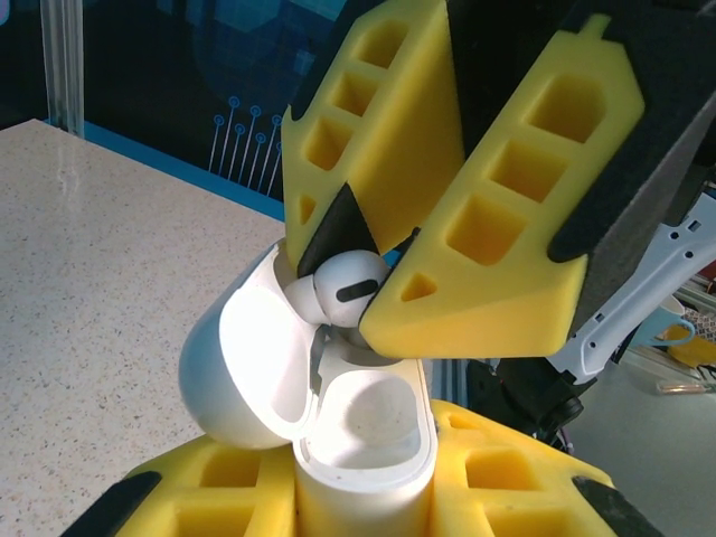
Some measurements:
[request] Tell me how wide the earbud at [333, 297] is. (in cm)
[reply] 1.3
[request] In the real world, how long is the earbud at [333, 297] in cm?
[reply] 1.9
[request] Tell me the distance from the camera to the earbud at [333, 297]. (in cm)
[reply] 8.1
